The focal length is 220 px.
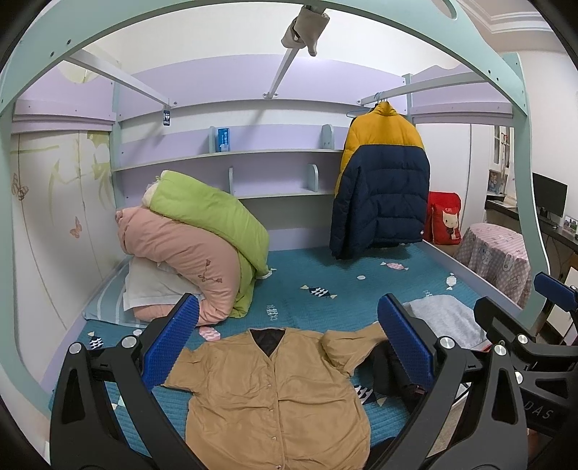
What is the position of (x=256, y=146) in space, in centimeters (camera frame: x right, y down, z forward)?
(-17.4, -46.7, 112.9)

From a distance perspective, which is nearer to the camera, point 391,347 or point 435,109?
point 391,347

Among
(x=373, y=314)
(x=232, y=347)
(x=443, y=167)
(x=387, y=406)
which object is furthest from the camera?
(x=443, y=167)

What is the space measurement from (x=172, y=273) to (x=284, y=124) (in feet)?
3.066

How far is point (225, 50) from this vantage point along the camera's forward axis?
882mm

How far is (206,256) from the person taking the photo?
28.59 inches

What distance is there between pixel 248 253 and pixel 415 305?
631mm

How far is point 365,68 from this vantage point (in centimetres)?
103.7

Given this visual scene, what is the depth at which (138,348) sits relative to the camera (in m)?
0.063

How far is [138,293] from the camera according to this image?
26.57 inches

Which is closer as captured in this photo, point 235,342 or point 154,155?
point 235,342

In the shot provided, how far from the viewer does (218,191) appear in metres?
0.932

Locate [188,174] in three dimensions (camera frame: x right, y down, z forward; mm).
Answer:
(-539, -316, 1081)

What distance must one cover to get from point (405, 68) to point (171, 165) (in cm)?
163.9

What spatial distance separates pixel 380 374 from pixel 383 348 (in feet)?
0.263

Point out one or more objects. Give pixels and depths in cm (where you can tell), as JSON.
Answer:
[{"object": "red bag", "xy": [442, 216], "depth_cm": 136.8}, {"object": "tan buttoned jacket", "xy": [267, 390], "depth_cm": 49.8}, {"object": "covered stool", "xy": [495, 260]}, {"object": "teal bed sheet", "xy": [325, 289], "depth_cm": 99.8}]

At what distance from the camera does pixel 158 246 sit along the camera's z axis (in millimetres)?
688

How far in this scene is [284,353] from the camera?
2.098 ft
